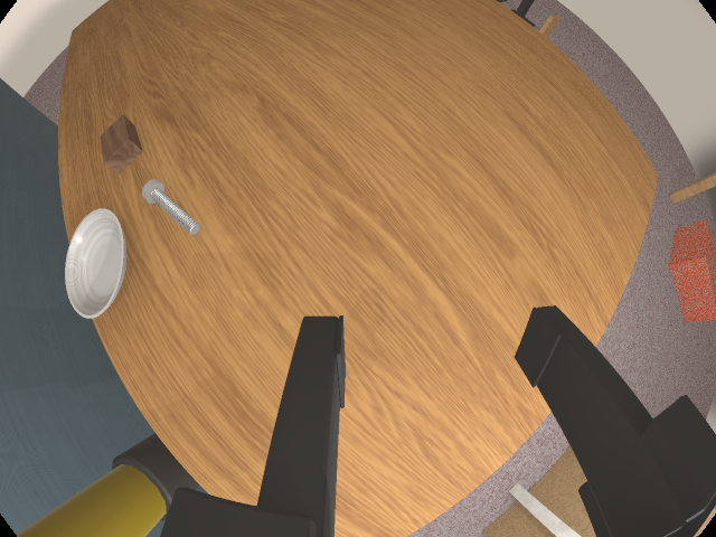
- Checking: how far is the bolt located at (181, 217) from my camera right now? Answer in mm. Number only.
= 195
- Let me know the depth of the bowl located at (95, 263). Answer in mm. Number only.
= 194
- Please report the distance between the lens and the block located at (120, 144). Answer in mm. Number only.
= 189
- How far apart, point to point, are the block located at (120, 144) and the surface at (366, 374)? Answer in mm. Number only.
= 343
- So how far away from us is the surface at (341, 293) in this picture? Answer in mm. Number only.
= 211
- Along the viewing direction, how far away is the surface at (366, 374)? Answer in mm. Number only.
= 203
